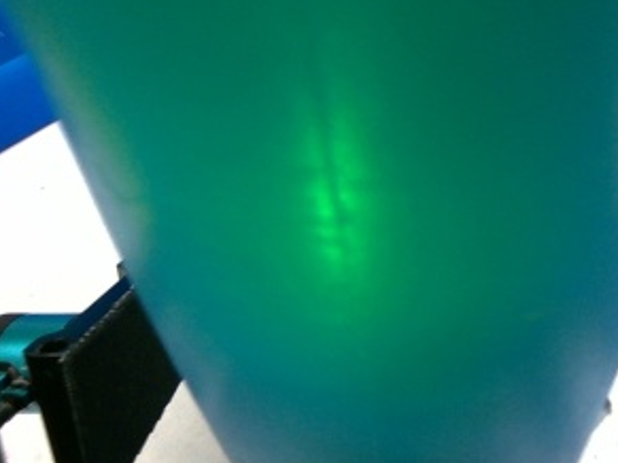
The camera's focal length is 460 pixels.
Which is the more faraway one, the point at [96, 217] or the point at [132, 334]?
the point at [96, 217]
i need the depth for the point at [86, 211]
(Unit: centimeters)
25.0 centimeters
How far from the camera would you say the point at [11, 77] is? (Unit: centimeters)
30.6 centimeters
